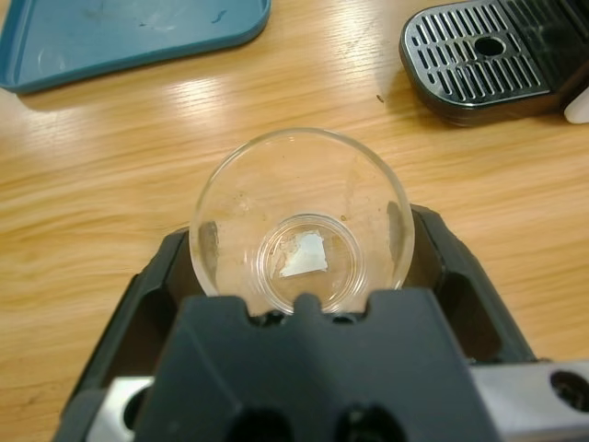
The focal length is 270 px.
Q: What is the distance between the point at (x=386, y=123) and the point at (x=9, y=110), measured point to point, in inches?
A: about 11.9 in
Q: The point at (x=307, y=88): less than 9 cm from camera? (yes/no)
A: no
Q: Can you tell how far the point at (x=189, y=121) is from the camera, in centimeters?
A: about 20.1 cm
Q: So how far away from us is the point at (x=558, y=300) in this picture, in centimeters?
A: about 15.3 cm
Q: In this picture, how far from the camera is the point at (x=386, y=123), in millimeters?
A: about 190 mm
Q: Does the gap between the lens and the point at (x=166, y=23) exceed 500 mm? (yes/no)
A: no
